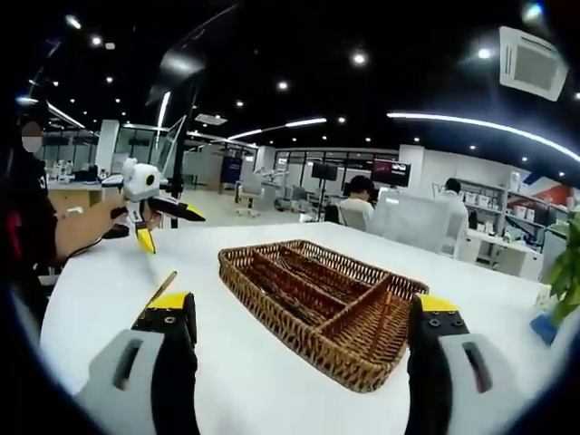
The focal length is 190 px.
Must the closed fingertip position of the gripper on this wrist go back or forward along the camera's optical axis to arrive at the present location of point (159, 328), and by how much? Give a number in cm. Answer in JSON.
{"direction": "back", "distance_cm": 7.0}

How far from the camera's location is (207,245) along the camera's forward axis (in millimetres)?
489

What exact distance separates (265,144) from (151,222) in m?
5.830

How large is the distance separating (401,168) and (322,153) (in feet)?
11.689

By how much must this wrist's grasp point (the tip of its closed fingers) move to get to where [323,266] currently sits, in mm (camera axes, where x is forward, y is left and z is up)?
(249, -36, -56)

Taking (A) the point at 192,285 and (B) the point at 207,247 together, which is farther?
(B) the point at 207,247

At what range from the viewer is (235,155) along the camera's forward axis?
5585mm

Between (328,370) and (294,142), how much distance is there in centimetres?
606.4

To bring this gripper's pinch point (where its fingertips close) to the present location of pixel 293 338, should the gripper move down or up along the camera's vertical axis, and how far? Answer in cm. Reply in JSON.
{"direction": "down", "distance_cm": 9.9}

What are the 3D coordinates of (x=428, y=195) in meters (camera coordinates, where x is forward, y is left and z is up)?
(3.805, -3.027, 0.389)

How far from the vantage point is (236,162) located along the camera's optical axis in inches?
215.26

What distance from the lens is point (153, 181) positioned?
0.293 meters

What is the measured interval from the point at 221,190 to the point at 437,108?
5905 mm

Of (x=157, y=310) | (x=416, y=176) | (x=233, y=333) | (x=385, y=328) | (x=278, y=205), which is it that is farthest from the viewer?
(x=278, y=205)

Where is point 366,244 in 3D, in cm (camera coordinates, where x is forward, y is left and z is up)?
(75.8, -27.7, -13.5)

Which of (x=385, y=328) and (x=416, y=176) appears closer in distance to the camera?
(x=385, y=328)

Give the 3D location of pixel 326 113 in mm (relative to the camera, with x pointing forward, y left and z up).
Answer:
(4041, -625, 2283)

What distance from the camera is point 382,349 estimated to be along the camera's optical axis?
194 mm

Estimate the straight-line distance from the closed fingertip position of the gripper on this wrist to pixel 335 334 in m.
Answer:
0.156

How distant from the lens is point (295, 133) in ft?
18.275

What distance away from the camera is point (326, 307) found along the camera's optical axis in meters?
0.265

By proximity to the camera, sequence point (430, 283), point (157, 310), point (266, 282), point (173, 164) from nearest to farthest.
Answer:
point (157, 310), point (266, 282), point (430, 283), point (173, 164)

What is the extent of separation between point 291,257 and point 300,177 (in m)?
5.419

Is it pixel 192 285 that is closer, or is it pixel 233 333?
pixel 233 333

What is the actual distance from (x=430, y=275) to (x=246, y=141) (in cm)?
607.6

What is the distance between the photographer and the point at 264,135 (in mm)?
5541

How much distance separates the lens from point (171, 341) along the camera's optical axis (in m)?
0.054
